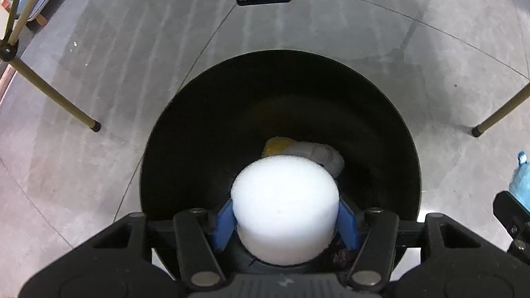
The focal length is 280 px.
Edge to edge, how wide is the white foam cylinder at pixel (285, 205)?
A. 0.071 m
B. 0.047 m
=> B
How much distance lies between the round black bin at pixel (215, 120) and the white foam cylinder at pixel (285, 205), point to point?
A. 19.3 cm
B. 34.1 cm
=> A
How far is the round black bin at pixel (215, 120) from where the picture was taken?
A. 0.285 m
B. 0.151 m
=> A
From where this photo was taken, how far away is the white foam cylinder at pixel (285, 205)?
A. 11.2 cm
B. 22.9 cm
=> A
